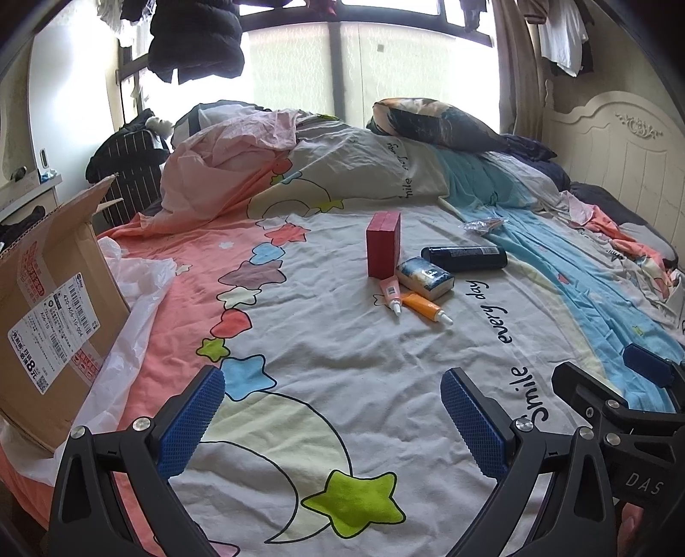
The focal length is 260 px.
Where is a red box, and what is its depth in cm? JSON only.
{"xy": [383, 244], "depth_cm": 30.7}
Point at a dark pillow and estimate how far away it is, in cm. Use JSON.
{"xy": [433, 124], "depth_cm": 55.7}
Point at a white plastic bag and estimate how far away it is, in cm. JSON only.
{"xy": [129, 300], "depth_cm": 31.2}
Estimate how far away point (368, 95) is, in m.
1.10
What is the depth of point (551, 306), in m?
0.26
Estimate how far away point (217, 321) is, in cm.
28.2
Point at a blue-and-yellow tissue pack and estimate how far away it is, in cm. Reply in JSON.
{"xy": [425, 277], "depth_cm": 29.0}
